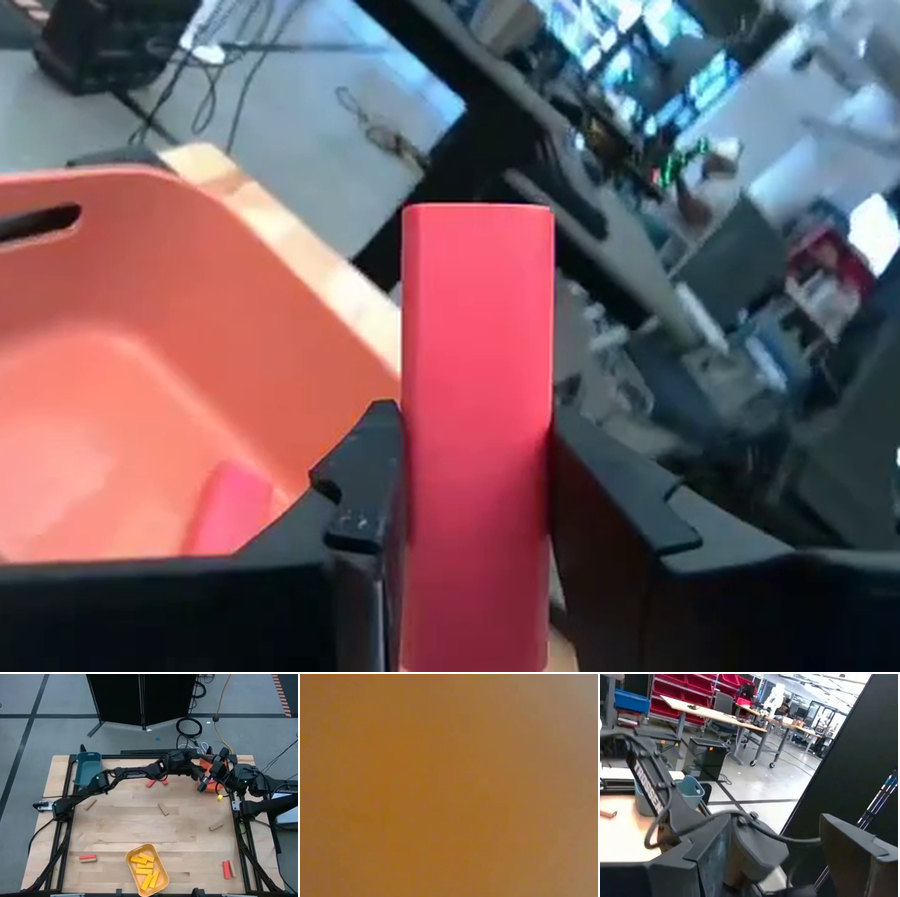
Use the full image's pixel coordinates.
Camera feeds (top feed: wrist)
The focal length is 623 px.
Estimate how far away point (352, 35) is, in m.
3.948
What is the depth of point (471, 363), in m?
0.092
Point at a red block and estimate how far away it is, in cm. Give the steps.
Pixel: (473, 414)
Endpoints: (404, 436), (548, 438)
Apparent size = √((548 − 404)² + (438 − 436)²) = 144 px
Physical size ≈ 2.2 cm
Depth = focal length × physical size ÷ apparent size = 623 × 2.2 ÷ 144 = 9.5 cm
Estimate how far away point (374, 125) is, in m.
3.507
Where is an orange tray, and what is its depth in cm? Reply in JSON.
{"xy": [87, 385], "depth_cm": 24.4}
